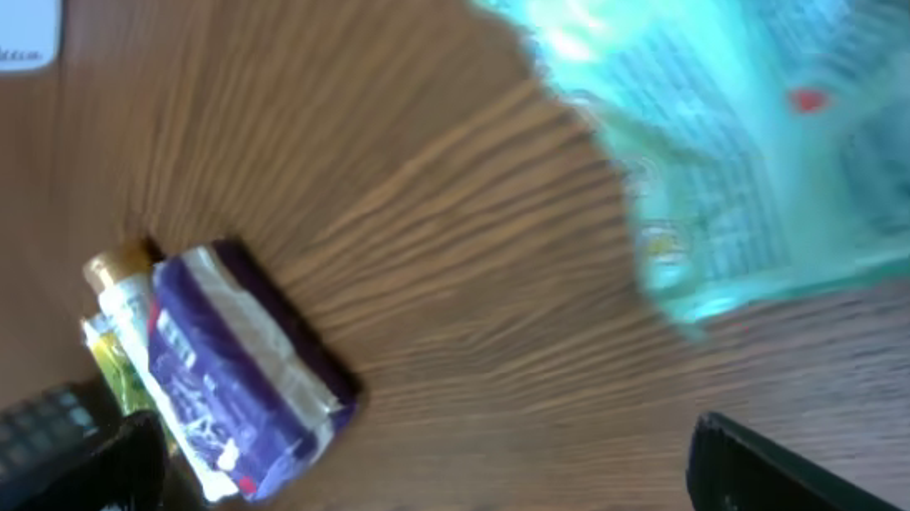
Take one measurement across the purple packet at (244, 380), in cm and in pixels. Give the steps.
True size ≈ 13.5 cm
Opposite edges: (154, 270), (312, 462)
Apparent size = √((312 - 154)² + (462 - 270)²) = 249 px
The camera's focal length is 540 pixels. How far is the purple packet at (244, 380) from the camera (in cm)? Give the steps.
Distance = focal length · true size / apparent size = 540 · 13.5 / 249 = 29.3 cm
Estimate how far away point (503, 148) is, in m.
0.18
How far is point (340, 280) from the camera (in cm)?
27.2
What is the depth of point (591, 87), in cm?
12.6
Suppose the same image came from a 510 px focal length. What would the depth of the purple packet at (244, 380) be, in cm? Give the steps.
Distance = focal length · true size / apparent size = 510 · 13.5 / 249 = 27.7 cm
